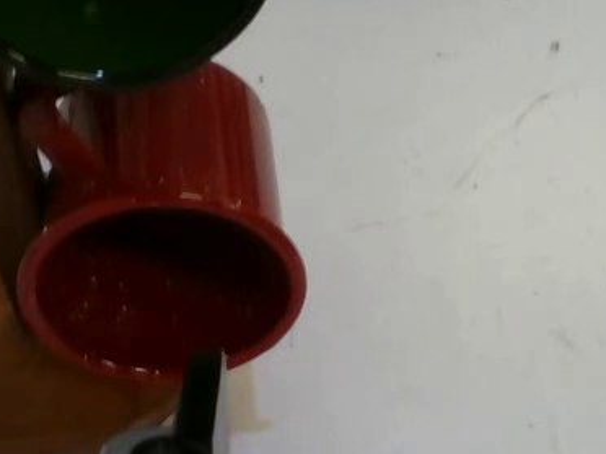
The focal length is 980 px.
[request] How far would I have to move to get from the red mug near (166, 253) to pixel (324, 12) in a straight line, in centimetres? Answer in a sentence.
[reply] The distance is about 21.9 cm.
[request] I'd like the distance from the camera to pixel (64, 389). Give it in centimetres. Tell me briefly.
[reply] 39.4 cm, roughly.
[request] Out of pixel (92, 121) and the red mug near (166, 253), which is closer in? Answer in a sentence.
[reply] Pixel (92, 121) is closer to the camera.
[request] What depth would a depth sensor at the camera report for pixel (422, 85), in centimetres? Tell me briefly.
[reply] Roughly 52.7 cm from the viewpoint.
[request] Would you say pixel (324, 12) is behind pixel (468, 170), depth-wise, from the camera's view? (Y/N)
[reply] Y
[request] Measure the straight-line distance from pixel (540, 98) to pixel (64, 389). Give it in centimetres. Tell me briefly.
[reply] Just about 28.5 cm.
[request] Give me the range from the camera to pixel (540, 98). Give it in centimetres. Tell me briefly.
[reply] Somewhere near 52.0 cm.
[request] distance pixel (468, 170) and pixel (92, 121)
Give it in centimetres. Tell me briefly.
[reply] Estimated: 21.7 cm.
